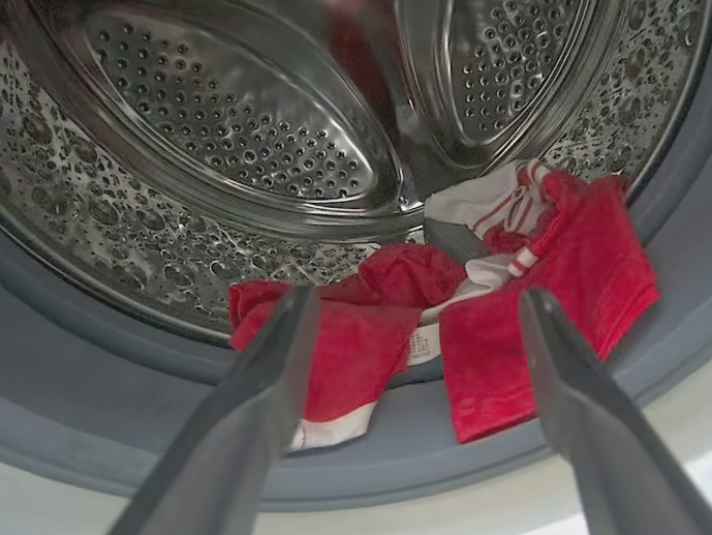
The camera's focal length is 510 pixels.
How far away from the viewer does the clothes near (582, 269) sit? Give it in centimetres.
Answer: 21.0
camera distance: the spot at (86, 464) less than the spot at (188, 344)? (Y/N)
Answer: Y
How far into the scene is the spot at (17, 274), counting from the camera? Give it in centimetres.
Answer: 21.8
